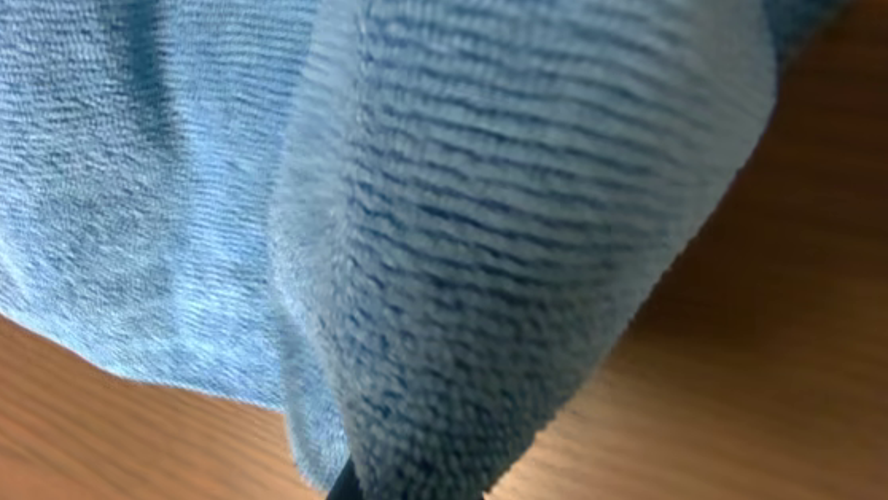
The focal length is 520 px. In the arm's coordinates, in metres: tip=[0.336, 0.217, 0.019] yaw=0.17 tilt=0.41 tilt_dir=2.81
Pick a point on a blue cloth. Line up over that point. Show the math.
Blue cloth: at (459, 233)
Spot straight below the gripper: (450, 383)
Offset right in the image ≈ 0.014 m
Offset up in the image ≈ 0.044 m
Image right, in the arm's axes = (cos(yaw), sin(yaw)) = (cos(0.17), sin(0.17)) = (0.986, 0.169)
Image up, in the arm's axes = (-sin(yaw), cos(yaw)) = (-0.169, 0.986)
Move = offset right × image right + offset up × image up = 0.014 × (0.986, 0.169) + 0.044 × (-0.169, 0.986) = (0.006, 0.046) m
New position = tip + move = (0.336, 0.217) + (0.006, 0.046) = (0.342, 0.263) m
Distance to move = √(0.006² + 0.046²) = 0.046 m
Lined up already (within 0.02 m)? 0.046 ≥ 0.02, so no
